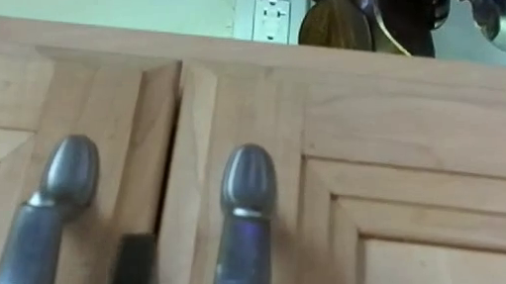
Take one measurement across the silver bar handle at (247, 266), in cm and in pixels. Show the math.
Physical size: about 1.3 cm
Endpoints: (216, 264), (270, 268)
Apparent size = sqrt((270 - 216)^2 + (268 - 264)^2) = 54 px
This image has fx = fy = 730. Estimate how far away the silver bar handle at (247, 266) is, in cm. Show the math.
Depth = focal length * physical size / apparent size = 730 * 1.3 / 54 = 17.6 cm
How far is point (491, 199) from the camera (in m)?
0.214
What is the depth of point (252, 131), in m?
0.218
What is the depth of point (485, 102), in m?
0.230
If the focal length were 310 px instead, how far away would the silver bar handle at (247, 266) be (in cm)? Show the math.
Depth = focal length * physical size / apparent size = 310 * 1.3 / 54 = 7.5 cm
